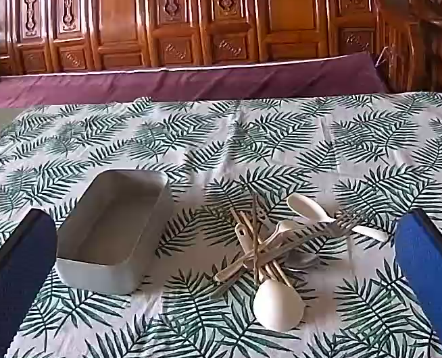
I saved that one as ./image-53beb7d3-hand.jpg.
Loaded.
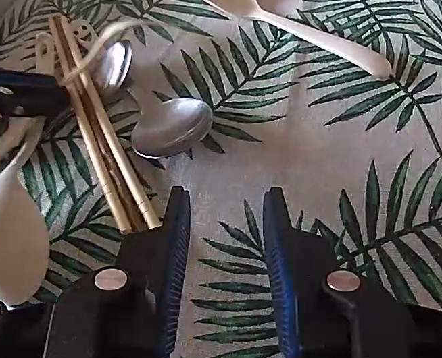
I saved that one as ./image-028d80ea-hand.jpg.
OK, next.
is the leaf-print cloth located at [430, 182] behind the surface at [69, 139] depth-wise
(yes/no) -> No.
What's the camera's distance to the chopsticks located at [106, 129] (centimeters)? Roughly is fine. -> About 22 cm.
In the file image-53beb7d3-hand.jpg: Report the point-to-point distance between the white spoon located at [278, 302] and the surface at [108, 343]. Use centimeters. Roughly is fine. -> About 19 cm.
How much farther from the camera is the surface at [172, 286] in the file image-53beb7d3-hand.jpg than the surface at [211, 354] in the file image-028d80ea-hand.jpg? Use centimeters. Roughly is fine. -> 35 cm.
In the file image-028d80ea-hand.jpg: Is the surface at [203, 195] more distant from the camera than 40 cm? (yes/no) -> No.
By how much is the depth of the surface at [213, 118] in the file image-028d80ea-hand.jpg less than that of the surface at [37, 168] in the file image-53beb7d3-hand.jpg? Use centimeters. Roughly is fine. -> 57 cm.
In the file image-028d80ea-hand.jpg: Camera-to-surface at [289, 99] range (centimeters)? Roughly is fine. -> About 21 cm.
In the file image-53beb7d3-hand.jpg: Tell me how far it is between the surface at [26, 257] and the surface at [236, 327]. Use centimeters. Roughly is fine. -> About 38 cm.
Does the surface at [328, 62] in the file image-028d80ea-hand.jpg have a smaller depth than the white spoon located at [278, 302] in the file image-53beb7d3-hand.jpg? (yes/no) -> Yes.
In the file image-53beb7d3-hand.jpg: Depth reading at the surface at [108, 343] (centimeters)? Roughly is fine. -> About 44 cm.
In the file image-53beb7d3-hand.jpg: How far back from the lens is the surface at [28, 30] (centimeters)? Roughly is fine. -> About 169 cm.
